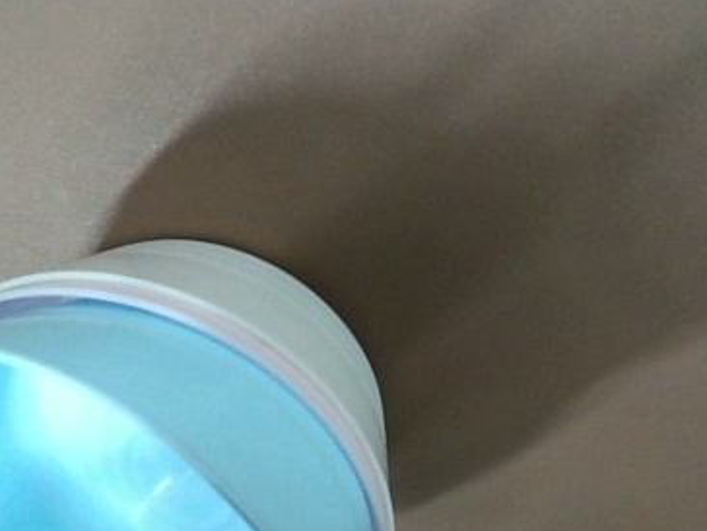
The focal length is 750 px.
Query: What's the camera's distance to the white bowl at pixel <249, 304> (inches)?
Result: 6.1 inches.
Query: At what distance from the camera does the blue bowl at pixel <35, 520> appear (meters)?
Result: 0.177 meters.
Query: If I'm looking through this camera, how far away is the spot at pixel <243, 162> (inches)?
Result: 7.1 inches.
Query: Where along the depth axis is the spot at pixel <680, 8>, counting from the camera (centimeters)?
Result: 14.6 centimeters.
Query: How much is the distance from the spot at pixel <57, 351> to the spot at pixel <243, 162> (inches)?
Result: 2.8 inches.
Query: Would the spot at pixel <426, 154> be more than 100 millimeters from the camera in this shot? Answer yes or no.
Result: Yes.
